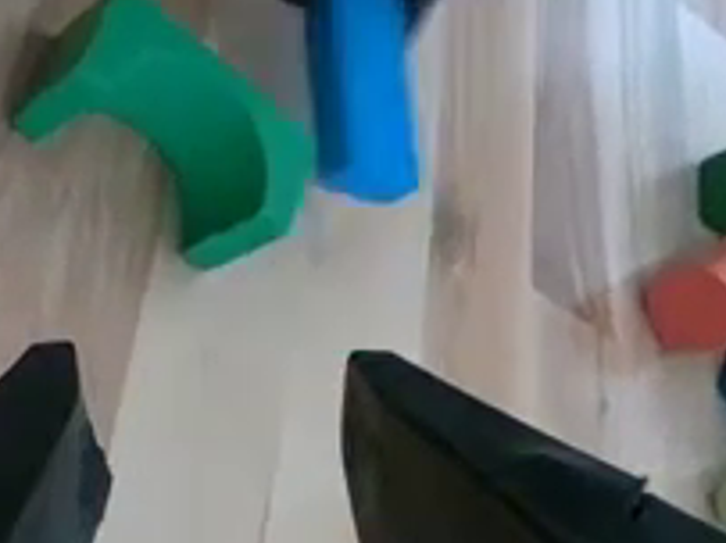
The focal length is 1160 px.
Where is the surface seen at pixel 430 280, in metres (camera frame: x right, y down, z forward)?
(0.017, 0.002, 0.334)

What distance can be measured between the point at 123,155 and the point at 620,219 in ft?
0.678

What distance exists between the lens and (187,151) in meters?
0.267

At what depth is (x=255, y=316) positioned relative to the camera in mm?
280

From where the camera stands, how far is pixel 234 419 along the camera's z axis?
26.5 cm

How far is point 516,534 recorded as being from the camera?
78 millimetres

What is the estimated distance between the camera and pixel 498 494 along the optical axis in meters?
0.080

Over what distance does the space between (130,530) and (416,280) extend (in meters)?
0.122

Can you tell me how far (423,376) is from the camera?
10.1 centimetres

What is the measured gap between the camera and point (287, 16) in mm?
326

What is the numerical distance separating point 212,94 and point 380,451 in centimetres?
16.7

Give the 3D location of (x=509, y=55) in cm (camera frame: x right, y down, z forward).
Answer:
(4.7, -7.3, 40.3)

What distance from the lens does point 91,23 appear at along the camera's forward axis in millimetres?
239

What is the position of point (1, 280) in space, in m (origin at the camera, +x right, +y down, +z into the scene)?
(-0.074, 0.002, 0.231)

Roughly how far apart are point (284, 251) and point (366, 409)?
19.0 cm

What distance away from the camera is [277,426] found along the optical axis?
274 mm

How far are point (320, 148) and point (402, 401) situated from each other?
0.188 metres
